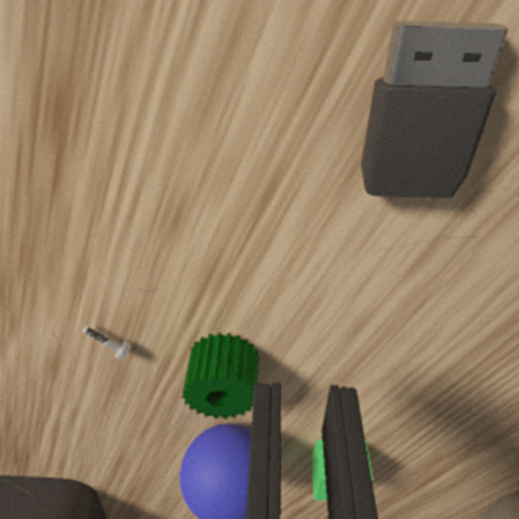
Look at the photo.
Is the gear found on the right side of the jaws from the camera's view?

no

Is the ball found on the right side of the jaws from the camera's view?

no

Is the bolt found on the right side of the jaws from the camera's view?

no

